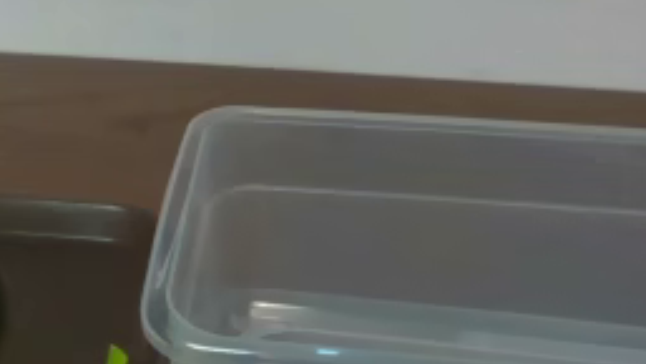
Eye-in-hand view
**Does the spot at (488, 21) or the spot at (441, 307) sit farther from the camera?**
the spot at (488, 21)

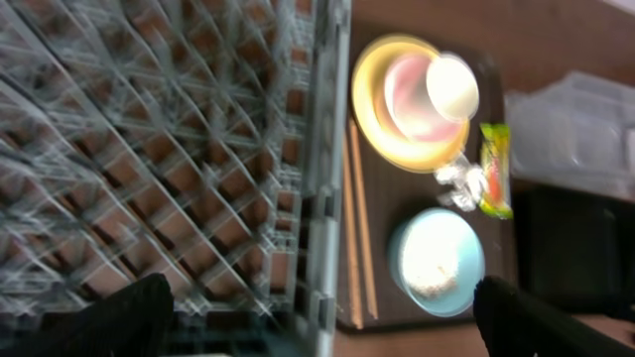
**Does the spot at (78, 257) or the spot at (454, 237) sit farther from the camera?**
the spot at (454, 237)

